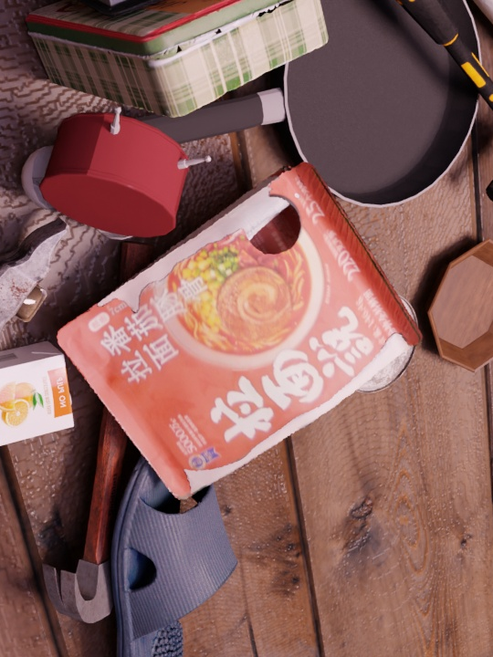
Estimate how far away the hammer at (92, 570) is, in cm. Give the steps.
Edges: (124, 241), (80, 621)
True span across the line of sight: about 30.0 cm
Span in the image = sqrt((124 - 80)^2 + (621 - 241)^2) = 383 px
Focal length: about 840 px
Depth = focal length * true span / span in the image = 840 * 30.0 / 383 = 65.8 cm
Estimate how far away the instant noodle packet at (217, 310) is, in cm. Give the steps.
Edges: (118, 423), (367, 248)
True span across the line of sight: about 22.9 cm
Span in the image = sqrt((367 - 118)^2 + (423 - 248)^2) = 304 px
Depth = focal length * true span / span in the image = 840 * 22.9 / 304 = 63.3 cm
